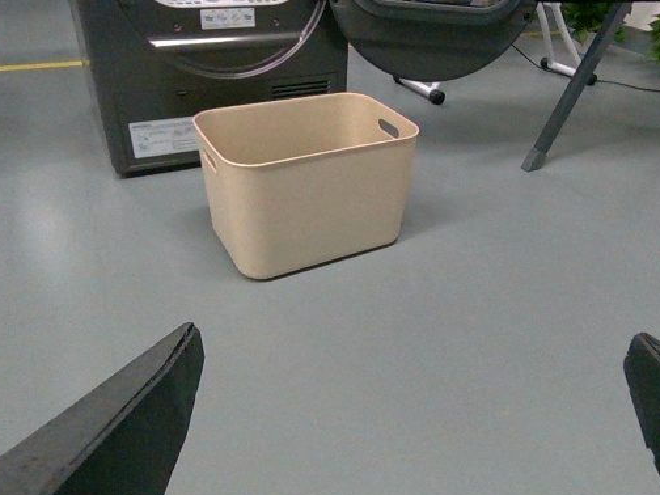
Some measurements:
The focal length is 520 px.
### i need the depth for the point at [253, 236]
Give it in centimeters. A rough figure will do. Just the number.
91

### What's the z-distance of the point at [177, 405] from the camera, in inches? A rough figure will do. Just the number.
4

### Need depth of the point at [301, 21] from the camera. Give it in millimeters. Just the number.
1219

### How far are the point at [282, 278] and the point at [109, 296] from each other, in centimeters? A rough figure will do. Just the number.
30

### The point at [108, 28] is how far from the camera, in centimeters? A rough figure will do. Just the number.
108

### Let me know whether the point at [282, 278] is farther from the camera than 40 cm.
Yes

